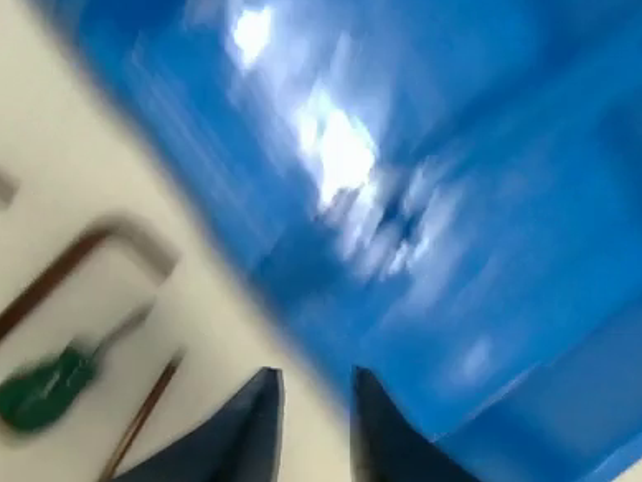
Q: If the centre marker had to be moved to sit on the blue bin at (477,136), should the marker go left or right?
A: right
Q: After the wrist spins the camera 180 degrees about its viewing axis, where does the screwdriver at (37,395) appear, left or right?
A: right
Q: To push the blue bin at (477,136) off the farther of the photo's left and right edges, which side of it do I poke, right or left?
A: right
